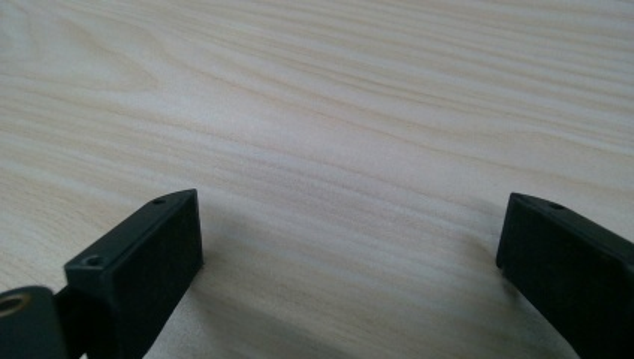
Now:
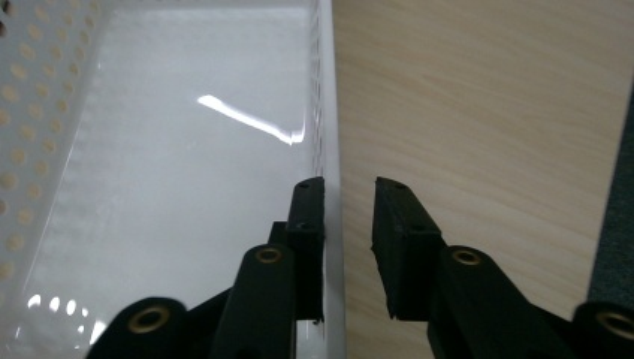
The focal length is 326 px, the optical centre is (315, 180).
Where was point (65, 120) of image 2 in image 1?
out of view
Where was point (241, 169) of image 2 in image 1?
out of view
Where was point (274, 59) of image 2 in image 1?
out of view
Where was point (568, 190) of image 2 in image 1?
out of view
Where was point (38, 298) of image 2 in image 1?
out of view
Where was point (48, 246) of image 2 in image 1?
out of view
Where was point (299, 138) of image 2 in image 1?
out of view
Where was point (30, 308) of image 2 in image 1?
out of view
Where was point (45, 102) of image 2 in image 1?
out of view
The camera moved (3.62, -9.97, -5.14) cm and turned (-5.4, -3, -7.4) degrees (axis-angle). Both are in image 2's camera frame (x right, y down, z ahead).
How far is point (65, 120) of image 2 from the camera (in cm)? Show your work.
Match in image 1: out of view, so can't triangulate
Depth ≈ 19.6 cm
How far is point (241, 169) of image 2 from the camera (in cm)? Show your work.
Match in image 1: out of view, so can't triangulate
Depth ≈ 19.5 cm
